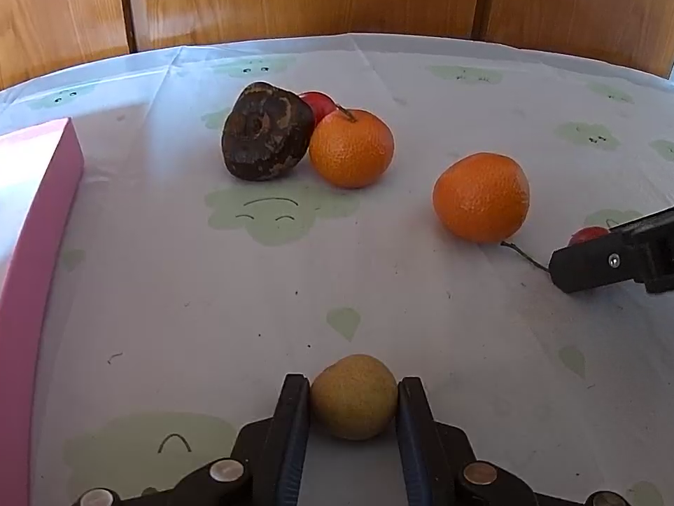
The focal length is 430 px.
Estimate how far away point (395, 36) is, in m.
0.40
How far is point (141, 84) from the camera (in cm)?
29.2
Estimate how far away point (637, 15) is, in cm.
43.2
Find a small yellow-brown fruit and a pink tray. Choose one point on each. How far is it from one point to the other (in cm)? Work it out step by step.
Small yellow-brown fruit: at (353, 406), depth ≈ 10.9 cm
Pink tray: at (25, 320), depth ≈ 11.4 cm
Offset in the image plane ≈ 11.1 cm
Depth offset = 11.4 − 10.9 = 0.5 cm
Total distance = √(offset in the image plane² + depth offset²) = √(11.1² + 0.5²) = 11.1 cm
